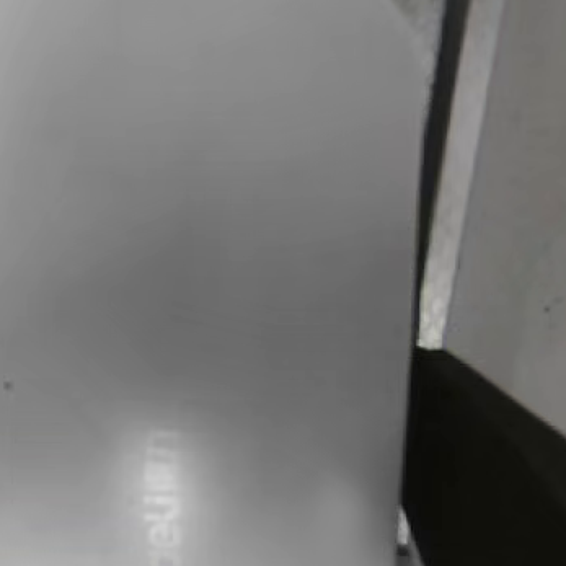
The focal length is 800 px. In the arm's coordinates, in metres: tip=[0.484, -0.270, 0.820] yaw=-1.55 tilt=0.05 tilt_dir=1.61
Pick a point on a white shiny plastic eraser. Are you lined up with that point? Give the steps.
White shiny plastic eraser: pixel (155, 317)
Where the gripper would land: (168, 407)
Offset right in the image ≈ -0.001 m
Offset up in the image ≈ 0.025 m
Image right, in the arm's axes = (cos(yaw), sin(yaw)) = (cos(-1.55), sin(-1.55)) = (0.021, -1.000)
Image up, in the arm's axes = (-sin(yaw), cos(yaw)) = (1.000, 0.021)
Move = offset right * image right + offset up * image up = -0.001 * (0.021, -1.000) + 0.025 * (1.000, 0.021) = (0.025, 0.002) m
New position = tip + move = (0.484, -0.270) + (0.025, 0.002) = (0.509, -0.268) m
Length of the move = sqrt(0.025^2 + 0.002^2) = 0.025 m
Lined up (within 0.02 m)? 0.025 >= 0.02, so no
